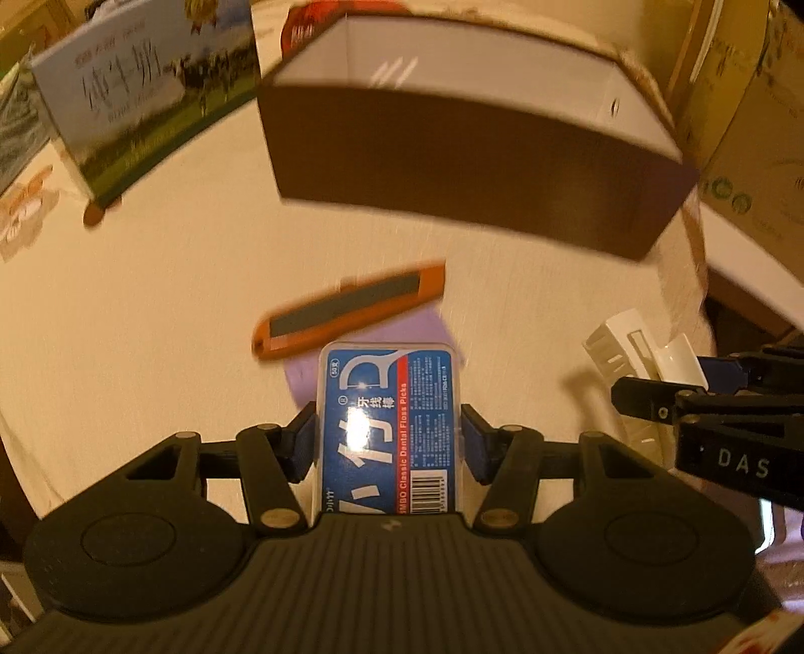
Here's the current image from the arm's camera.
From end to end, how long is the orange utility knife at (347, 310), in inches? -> 5.6 inches
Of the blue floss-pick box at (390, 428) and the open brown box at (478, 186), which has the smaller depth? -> the blue floss-pick box
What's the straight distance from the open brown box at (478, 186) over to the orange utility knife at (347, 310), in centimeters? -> 13.5 centimeters
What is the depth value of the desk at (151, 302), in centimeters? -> 26.1 centimeters
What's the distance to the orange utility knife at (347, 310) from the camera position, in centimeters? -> 24.2 centimeters
